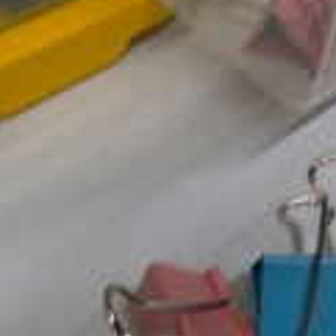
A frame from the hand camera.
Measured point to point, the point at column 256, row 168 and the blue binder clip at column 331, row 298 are 6.0cm apart.
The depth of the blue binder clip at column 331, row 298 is 15.7cm.
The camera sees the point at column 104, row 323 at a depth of 16.9cm.
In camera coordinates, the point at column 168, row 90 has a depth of 22.8cm.
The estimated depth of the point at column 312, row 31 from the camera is 16.8cm.
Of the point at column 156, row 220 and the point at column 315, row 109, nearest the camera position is the point at column 156, row 220.
